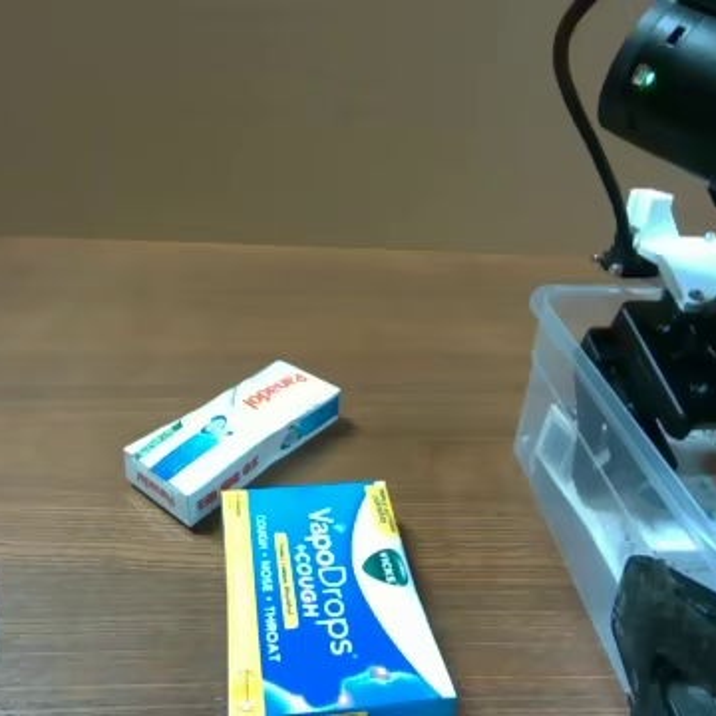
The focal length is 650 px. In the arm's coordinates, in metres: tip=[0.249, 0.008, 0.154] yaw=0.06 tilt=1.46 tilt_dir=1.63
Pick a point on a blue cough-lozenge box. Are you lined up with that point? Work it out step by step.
Blue cough-lozenge box: at (331, 639)
Where the gripper would land if lowered vertically: below the picture
Offset right in the picture ≈ 0.016 m
Offset up in the picture ≈ 0.084 m
Picture right, in the arm's axes = (cos(yaw), sin(yaw)) = (cos(0.06), sin(0.06)) = (0.998, 0.060)
Picture up, in the arm's axes = (-sin(yaw), cos(yaw)) = (-0.060, 0.998)
Move = offset right × picture right + offset up × picture up = 0.016 × (0.998, 0.060) + 0.084 × (-0.060, 0.998) = (0.011, 0.085) m
New position = tip + move = (0.249, 0.008) + (0.011, 0.085) = (0.260, 0.093) m
Distance to move = √(0.011² + 0.085²) = 0.086 m
Lined up (within 0.02 m)? 0.086 ≥ 0.02, so no
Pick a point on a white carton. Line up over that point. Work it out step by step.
White carton: at (211, 450)
Where the gripper would land if lowered vertically: below the picture
Offset right in the picture ≈ -0.043 m
Offset up in the picture ≈ 0.188 m
Picture right, in the arm's axes = (cos(yaw), sin(yaw)) = (cos(0.06), sin(0.06)) = (0.998, 0.060)
Picture up, in the arm's axes = (-sin(yaw), cos(yaw)) = (-0.060, 0.998)
Move = offset right × picture right + offset up × picture up = -0.043 × (0.998, 0.060) + 0.188 × (-0.060, 0.998) = (-0.054, 0.185) m
New position = tip + move = (0.249, 0.008) + (-0.054, 0.185) = (0.195, 0.193) m
Distance to move = √((-0.054)² + 0.185²) = 0.193 m
Lined up already (within 0.02 m)? 0.193 ≥ 0.02, so no
